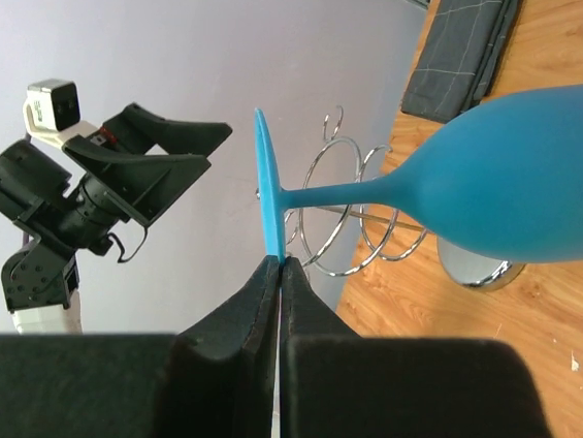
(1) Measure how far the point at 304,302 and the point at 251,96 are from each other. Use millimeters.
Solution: 725 mm
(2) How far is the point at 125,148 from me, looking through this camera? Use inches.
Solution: 17 in
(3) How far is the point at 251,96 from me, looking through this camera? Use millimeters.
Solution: 773 mm
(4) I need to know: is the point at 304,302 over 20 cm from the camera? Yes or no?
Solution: no
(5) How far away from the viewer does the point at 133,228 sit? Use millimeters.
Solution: 772 mm
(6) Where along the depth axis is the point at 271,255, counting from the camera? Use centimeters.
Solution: 14 cm
